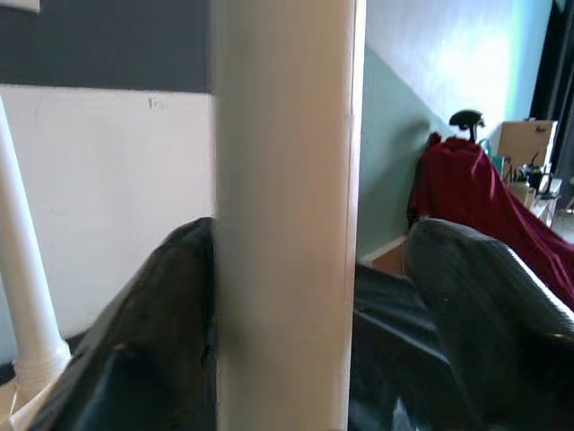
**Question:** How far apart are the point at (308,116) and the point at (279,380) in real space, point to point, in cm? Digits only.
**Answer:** 5.7

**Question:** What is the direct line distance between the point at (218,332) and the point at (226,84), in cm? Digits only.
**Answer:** 5.6

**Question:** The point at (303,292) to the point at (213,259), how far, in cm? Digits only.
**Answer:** 2.2

